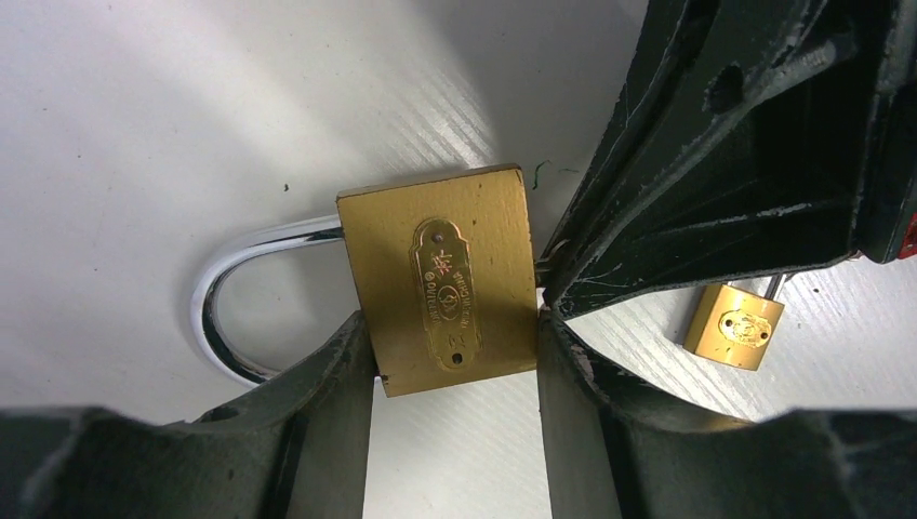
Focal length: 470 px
[request] Measuring each object's horizontal distance from the right edge of the image, which is closer, the small padlock @ (736, 316) or the brass padlock @ (437, 237)?
[reply] The small padlock.
[request] Someone named the side of the brass padlock @ (437, 237) that the small padlock @ (736, 316) is on and got it right. Which side did they name, right or left?
[reply] Right.
[request] Suppose the brass padlock @ (437, 237) and the small padlock @ (736, 316) were shifted, keeping their distances from the camera, so it looked straight through both. Which would be in front, the small padlock @ (736, 316) or the brass padlock @ (437, 237)?
[reply] The brass padlock.
[request] With one ping from a sonar on the camera, would it pick up the echo off the small padlock @ (736, 316) after the one off the brass padlock @ (437, 237)?
[reply] Yes.
[request] Turn the image a quarter turn anticlockwise: which of the small padlock @ (736, 316) or the brass padlock @ (437, 237) is then nearer the right-hand edge?
[reply] The small padlock.
